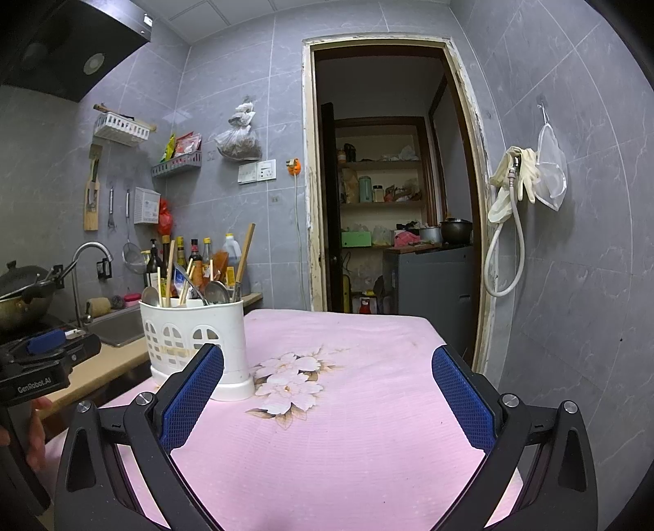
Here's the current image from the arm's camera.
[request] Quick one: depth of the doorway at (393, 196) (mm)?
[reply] about 2121 mm
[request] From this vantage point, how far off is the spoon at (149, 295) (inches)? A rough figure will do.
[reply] about 13 in
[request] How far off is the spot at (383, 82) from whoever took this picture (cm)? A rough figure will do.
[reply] about 156 cm
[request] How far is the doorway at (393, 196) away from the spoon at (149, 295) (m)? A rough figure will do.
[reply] about 2.12 m
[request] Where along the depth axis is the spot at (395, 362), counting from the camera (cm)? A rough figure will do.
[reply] about 37 cm
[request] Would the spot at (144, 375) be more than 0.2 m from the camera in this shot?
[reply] yes
